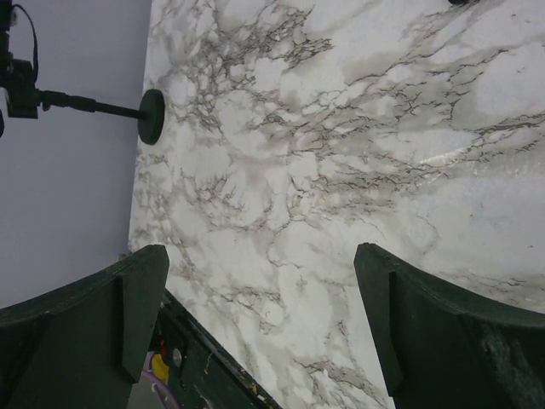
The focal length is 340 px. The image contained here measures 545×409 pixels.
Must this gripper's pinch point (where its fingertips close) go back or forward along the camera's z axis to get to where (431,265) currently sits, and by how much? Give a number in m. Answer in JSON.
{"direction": "forward", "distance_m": 0.091}

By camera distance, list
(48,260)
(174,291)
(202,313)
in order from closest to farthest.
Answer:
(202,313)
(174,291)
(48,260)

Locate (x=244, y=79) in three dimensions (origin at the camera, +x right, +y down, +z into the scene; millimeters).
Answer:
(-38, -163, 429)

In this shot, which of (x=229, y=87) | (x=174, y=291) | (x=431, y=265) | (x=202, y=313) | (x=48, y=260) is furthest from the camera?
(x=48, y=260)

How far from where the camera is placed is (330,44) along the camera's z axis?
31.9 centimetres

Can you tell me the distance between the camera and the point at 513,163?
0.20 meters

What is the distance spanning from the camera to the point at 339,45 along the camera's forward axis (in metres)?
0.31

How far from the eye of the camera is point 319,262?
323 mm

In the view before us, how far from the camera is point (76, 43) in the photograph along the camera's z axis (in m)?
0.68

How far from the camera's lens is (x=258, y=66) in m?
0.41

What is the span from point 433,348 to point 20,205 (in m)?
0.82

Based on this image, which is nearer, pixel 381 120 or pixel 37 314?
pixel 37 314

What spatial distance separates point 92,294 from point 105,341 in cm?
1.6

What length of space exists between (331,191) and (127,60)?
2.139 feet

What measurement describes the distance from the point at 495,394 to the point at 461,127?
0.21 meters

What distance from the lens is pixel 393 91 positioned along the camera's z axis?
0.876 feet

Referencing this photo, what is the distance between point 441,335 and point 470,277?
174 mm

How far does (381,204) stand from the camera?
0.27 metres

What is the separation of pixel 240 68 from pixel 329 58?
157 millimetres

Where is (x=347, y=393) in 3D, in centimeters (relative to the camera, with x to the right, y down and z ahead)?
(6.4, 16.6, 29.4)

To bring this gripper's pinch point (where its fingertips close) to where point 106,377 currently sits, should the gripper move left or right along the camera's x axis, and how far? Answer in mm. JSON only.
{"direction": "left", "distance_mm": 42}

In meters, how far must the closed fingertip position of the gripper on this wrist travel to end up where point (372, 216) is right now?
0.16

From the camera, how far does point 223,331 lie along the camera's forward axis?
452 millimetres

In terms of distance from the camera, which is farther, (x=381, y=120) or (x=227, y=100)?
(x=227, y=100)

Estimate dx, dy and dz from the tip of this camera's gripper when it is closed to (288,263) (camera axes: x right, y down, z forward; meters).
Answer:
(0.020, 0.041, 0.208)

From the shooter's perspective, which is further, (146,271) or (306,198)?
(306,198)

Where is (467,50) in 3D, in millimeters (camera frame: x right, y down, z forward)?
(132, -106, 225)
